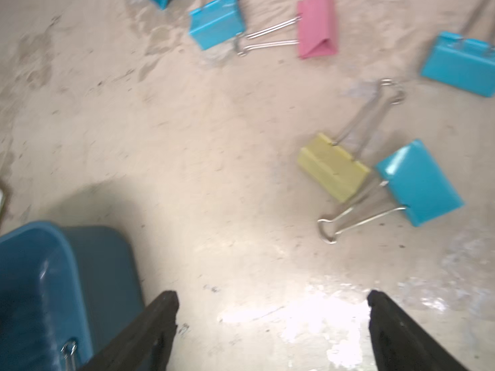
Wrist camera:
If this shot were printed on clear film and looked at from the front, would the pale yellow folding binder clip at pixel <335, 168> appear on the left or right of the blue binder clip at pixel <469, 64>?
left

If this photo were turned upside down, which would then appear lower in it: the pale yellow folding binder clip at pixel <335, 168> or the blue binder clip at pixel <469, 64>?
the blue binder clip

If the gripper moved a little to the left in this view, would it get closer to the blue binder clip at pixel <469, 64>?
no

